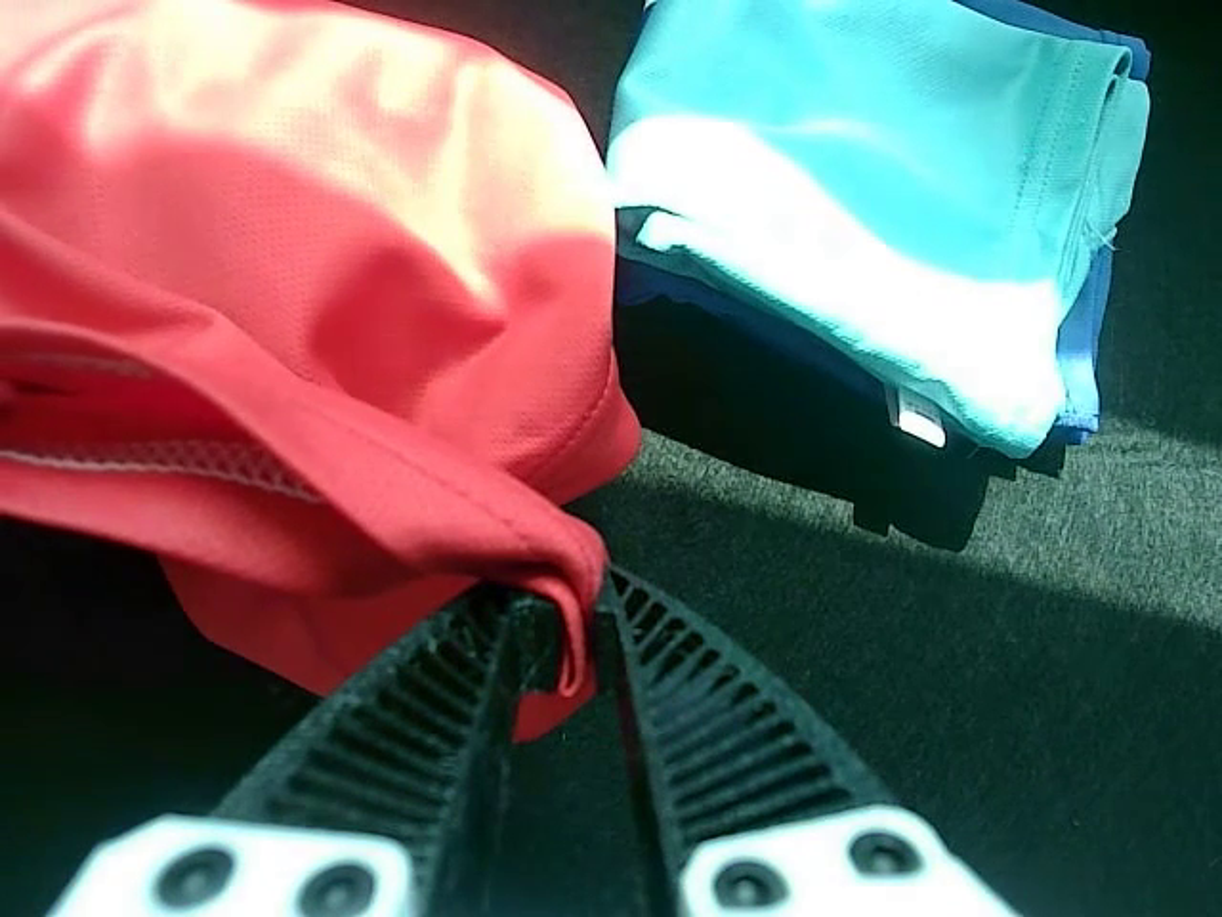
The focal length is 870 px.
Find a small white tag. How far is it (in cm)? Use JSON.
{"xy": [913, 411], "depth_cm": 25.4}
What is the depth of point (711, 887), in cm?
7.3
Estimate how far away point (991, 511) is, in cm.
29.8
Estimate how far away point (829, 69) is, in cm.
26.1
